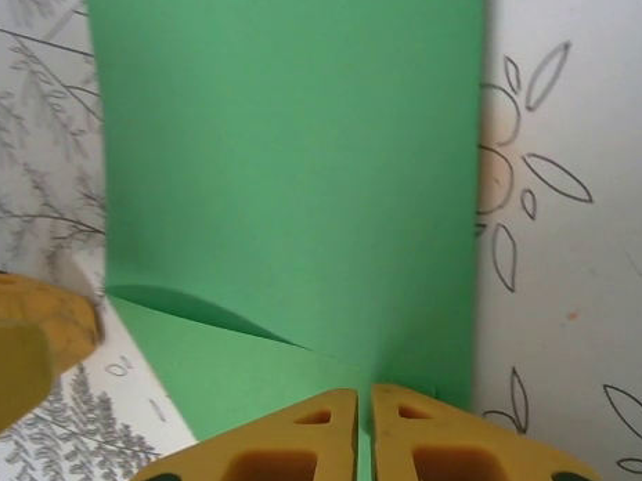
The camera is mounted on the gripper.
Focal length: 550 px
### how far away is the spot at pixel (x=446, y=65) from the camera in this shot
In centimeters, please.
8.2

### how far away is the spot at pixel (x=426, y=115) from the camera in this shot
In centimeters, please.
8.6

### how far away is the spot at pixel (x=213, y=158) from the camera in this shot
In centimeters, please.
11.6

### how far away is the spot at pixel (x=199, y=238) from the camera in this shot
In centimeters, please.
12.4

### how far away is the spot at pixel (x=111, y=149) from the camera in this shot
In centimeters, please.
13.7

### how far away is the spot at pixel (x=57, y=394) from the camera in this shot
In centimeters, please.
17.9

